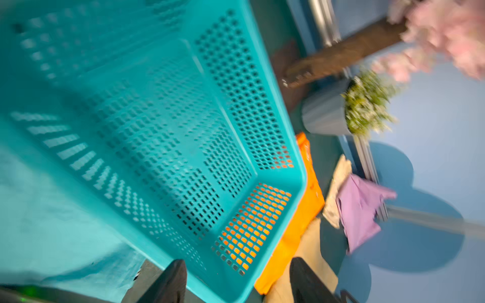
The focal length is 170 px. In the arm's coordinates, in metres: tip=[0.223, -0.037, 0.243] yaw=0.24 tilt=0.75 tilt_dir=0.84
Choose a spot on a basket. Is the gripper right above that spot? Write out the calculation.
Basket: at (144, 110)
Spot straight below the gripper: (158, 186)
Offset right in the picture ≈ -0.015 m
Offset up in the picture ≈ 0.102 m
Picture right, in the arm's axes = (cos(yaw), sin(yaw)) = (cos(0.24), sin(0.24)) = (0.971, 0.238)
Picture up, in the arm's axes = (-sin(yaw), cos(yaw)) = (-0.238, 0.971)
Move = offset right × picture right + offset up × picture up = -0.015 × (0.971, 0.238) + 0.102 × (-0.238, 0.971) = (-0.039, 0.095) m
Target = tip + move = (0.223, -0.037) + (-0.039, 0.095) = (0.184, 0.058) m
Length of the move = √((-0.039)² + 0.095²) = 0.103 m
Lined up (within 0.02 m)? 0.103 ≥ 0.02, so no
